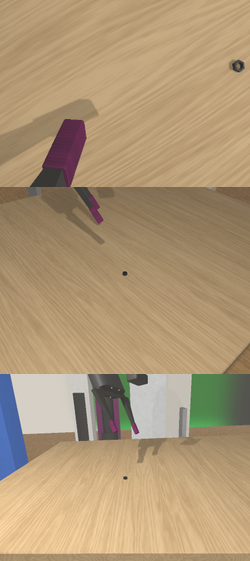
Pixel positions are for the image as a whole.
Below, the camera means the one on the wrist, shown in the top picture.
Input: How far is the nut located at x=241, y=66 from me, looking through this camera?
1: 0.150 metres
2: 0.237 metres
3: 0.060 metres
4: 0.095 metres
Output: 2
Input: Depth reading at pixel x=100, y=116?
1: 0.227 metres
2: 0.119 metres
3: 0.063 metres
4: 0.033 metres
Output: 1
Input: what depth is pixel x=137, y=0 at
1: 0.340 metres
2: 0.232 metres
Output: 2
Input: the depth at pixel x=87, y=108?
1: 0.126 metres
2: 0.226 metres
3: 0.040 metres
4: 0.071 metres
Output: 2
